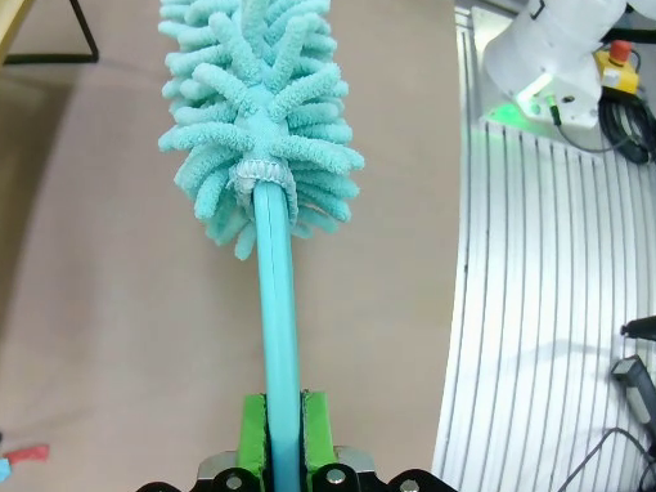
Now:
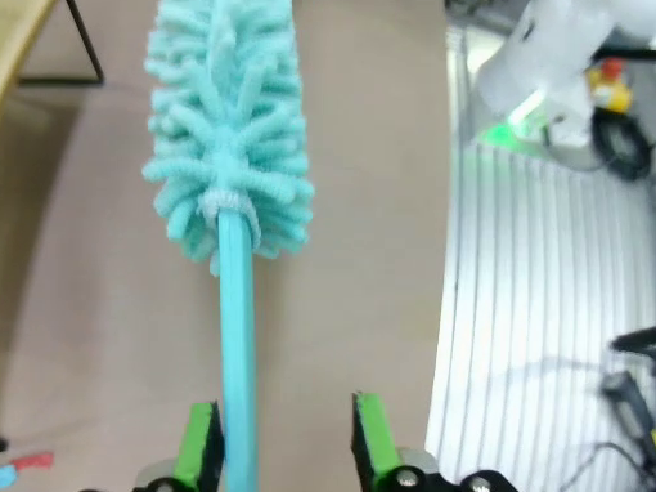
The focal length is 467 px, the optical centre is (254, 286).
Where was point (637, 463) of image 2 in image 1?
[644, 448]
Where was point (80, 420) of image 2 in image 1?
[77, 411]
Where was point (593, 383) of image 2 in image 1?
[603, 368]
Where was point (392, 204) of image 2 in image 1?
[402, 181]
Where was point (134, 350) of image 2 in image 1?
[132, 337]
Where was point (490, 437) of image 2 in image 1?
[500, 422]
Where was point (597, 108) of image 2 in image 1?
[607, 89]
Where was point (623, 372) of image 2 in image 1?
[633, 357]
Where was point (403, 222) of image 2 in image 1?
[413, 200]
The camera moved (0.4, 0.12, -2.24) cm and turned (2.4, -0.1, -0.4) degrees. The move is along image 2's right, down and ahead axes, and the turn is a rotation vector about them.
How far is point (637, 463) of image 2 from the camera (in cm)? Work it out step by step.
Match in image 1: (644, 448)
Lens distortion: too large to triangulate
Estimated depth ~ 51.3 cm
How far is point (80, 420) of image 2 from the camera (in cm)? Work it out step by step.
Match in image 1: (77, 411)
Lens distortion: too large to triangulate
Estimated depth ~ 40.7 cm
